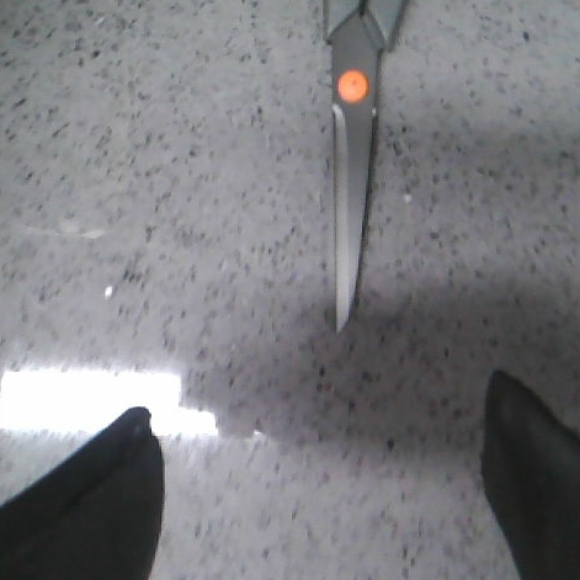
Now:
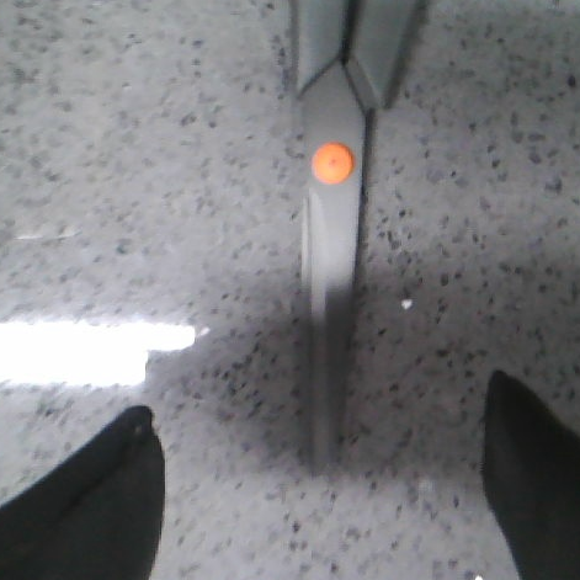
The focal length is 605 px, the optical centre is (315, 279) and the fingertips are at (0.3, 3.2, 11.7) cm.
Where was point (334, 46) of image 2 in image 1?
[355, 1]
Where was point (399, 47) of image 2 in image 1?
[401, 4]
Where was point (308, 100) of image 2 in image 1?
[335, 41]
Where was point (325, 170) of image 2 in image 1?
[348, 90]
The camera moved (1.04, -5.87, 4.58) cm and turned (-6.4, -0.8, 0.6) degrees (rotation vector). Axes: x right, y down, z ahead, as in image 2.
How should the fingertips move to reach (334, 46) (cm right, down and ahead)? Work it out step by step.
Same point in image 1: (355, 1)
Lens distortion: small
Without the rotation = (355, 1) rotated by (6.4, 0.8, -0.6) degrees = (363, -86)
Disparity in y = -86 - 46 = -132 px
Pixels from centre = -86 - 279 = -365 px
Depth = (focal length * move down - pixels from centre * move ahead) / disparity = (605 * (-5.87) - (-365) * 4.58) / (-132) = (-3551.35 - (-1671.7)) / (-132) = -1879.65 / (-132) = 14.2 cm
Right of the camera = (x - centre x) * depth / focal length = (334 - 315) * 14.2 / 605 = 0.4 cm
Down from the camera = (y - centre y) * depth / focal length = (46 - 279) * 14.2 / 605 = -5.5 cm
Offset = (right, down, depth) - fingertips = (0.4, -5.5, 14.2) - (0.3, 3.2, 11.7) = (0.1, -8.7, 2.5) cm
Is that point where the fingertips would close? no
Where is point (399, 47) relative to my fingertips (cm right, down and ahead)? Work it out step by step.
Same point in image 1: (401, 4)
Lens distortion: small
Without the rotation = (401, 4) rotated by (6.4, 0.8, -0.6) degrees = (412, -84)
Disparity in y = -84 - 47 = -131 px
Pixels from centre = -84 - 279 = -363 px
Depth = (focal length * move down - pixels from centre * move ahead) / disparity = (605 * (-5.87) - (-363) * 4.58) / (-131) = (-3551.35 - (-1662.54)) / (-131) = -1888.81 / (-131) = 14.4 cm
Right of the camera = (x - centre x) * depth / focal length = (399 - 315) * 14.4 / 605 = 2.0 cm
Down from the camera = (y - centre y) * depth / focal length = (47 - 279) * 14.4 / 605 = -5.5 cm
Offset = (right, down, depth) - fingertips = (2.0, -5.5, 14.4) - (0.3, 3.2, 11.7) = (1.7, -8.7, 2.7) cm
Is that point where the fingertips would close? no
